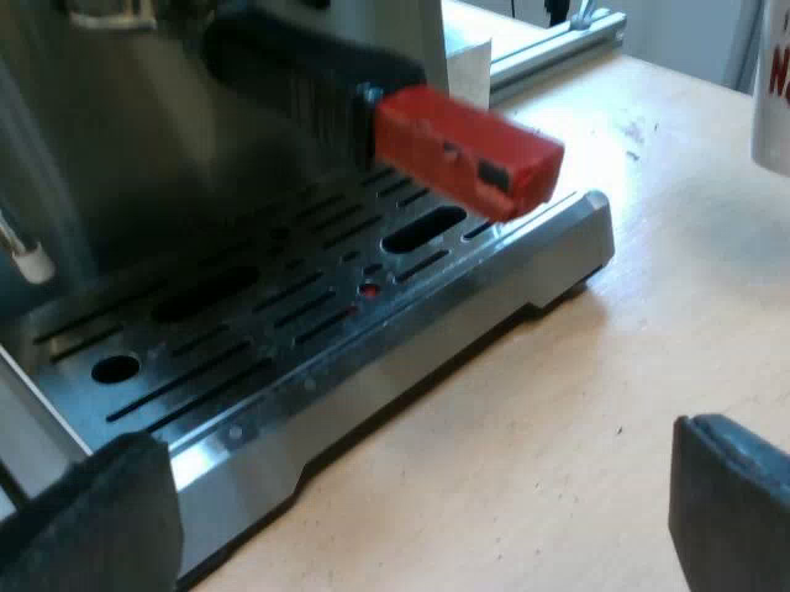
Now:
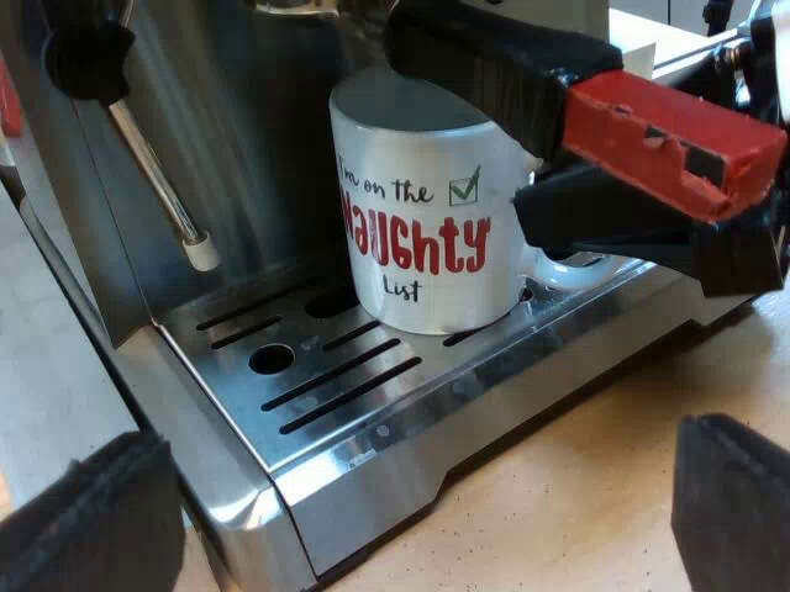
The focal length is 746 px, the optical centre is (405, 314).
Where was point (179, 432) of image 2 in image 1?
[20, 452]
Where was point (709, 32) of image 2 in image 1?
[550, 22]
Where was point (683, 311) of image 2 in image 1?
[520, 296]
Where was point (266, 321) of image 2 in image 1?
[107, 330]
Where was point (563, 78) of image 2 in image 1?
[369, 94]
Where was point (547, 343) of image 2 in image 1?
[394, 335]
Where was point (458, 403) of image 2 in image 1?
[310, 399]
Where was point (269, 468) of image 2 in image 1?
hidden
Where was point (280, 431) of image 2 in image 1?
hidden
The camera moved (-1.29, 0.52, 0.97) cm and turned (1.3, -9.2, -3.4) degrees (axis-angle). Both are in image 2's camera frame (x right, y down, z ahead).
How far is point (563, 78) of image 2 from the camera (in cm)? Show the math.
Match in image 1: (369, 94)
Lens distortion: small
Corrected for the turn = (369, 94) rotated by (-1.3, 9.2, 3.4) degrees = (502, 113)
Disparity in x = 502 − 563 = -61 px
Pixels from centre = 502 − 405 = 97 px
Depth = (focal length × move right − pixels from centre × move ahead) / disparity = (746 × (-1.29) − 97 × 0.97) / (-61) = (-962.34 − 94.09) / (-61) = -1056.43 / (-61) = 17.3 cm
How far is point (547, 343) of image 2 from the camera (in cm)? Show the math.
Match in image 1: (394, 335)
Lens distortion: small
Corrected for the turn = (394, 335) rotated by (-1.3, 9.2, 3.4) degrees = (513, 355)
Disparity in x = 513 − 547 = -34 px
Pixels from centre = 513 − 405 = 108 px
Depth = (focal length × move right − pixels from centre × move ahead) / disparity = (746 × (-1.29) − 108 × 0.97) / (-34) = (-962.34 − 104.76) / (-34) = -1067.1 / (-34) = 31.4 cm
